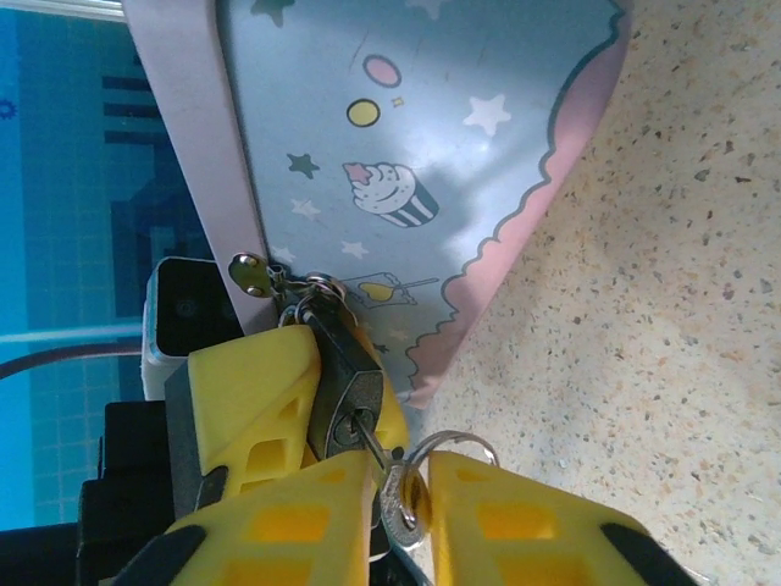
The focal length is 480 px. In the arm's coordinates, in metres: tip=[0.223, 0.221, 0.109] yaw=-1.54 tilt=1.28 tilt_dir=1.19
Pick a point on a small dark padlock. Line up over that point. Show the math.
Small dark padlock: at (345, 397)
Spot straight below the gripper: (763, 418)
Error right in the image: about -0.021 m
Error up in the image: about 0.011 m
Image right, in the arm's axes = (cos(yaw), sin(yaw)) = (cos(-1.54), sin(-1.54)) = (0.031, -1.000)
Image up, in the arm's axes = (-sin(yaw), cos(yaw)) = (1.000, 0.031)
Move = error right * image right + error up * image up = -0.021 * (0.031, -1.000) + 0.011 * (1.000, 0.031) = (0.010, 0.021) m
New position = tip + move = (0.223, 0.221) + (0.010, 0.021) = (0.233, 0.242) m
Length of the move = sqrt(0.010^2 + 0.021^2) = 0.023 m
Lined up already (within 0.02 m)? 0.023 >= 0.02, so no
